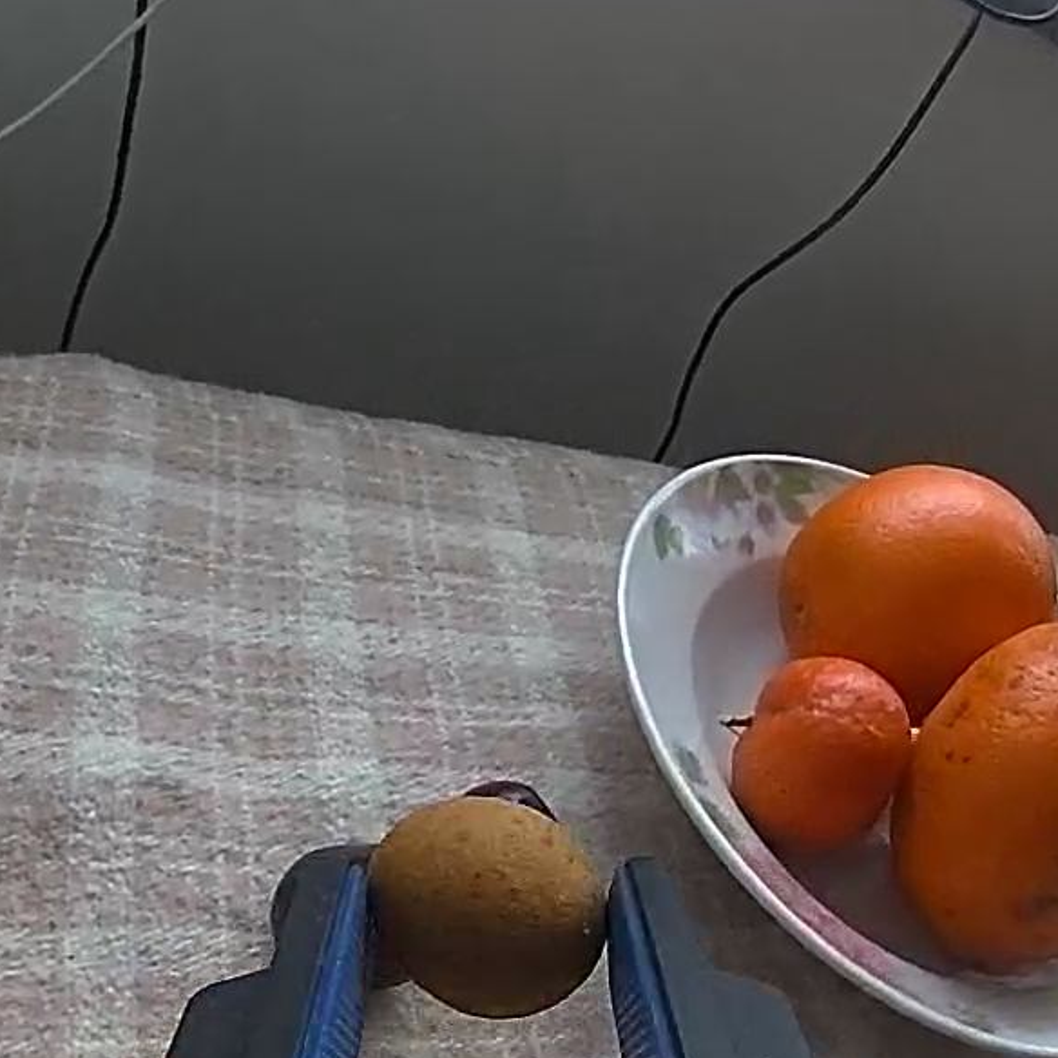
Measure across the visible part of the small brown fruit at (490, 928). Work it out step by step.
Real size ~ 2.7 cm
Endpoints: (474, 787), (501, 1021)
Size in the image = sqrt((501 - 474)**2 + (1021 - 787)**2) = 236 px
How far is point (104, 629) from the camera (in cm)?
21.7
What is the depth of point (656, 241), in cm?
41.8
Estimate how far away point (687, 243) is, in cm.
42.1
